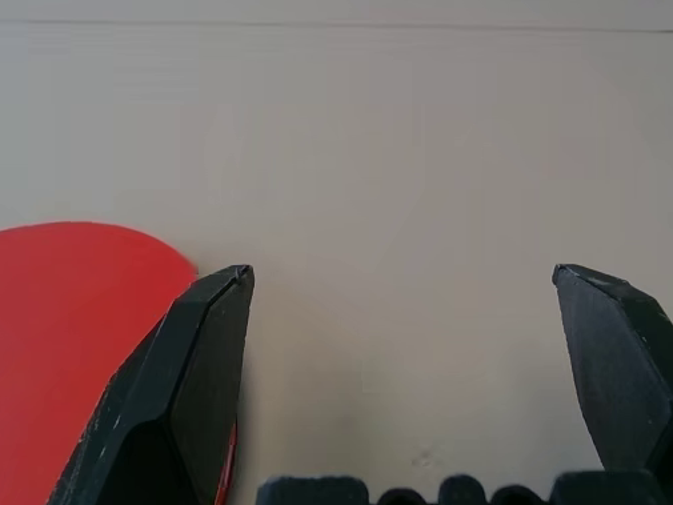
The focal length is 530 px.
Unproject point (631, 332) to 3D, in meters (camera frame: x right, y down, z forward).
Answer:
(0.052, 0.014, 0.089)

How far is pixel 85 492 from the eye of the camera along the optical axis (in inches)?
2.51

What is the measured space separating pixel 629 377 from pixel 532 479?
0.206 feet

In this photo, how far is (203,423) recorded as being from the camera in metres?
0.087

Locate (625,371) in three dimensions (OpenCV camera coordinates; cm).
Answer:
(5.1, 2.1, 9.0)

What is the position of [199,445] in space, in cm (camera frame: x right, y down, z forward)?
(-2.2, 3.1, 8.4)

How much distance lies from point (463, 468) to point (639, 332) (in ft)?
0.233

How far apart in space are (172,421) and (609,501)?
57 millimetres

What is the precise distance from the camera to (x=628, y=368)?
0.089 meters

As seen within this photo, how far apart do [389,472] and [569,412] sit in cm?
5.6

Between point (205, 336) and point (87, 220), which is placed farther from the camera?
point (87, 220)

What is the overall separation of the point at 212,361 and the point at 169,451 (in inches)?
0.76

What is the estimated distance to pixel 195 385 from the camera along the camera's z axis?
84 mm

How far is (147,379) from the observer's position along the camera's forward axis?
80 mm

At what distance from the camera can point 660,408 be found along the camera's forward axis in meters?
0.077

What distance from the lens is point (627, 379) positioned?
0.291ft

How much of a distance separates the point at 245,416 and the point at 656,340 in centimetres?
11.1

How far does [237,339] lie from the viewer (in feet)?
0.355

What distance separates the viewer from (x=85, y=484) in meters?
0.065
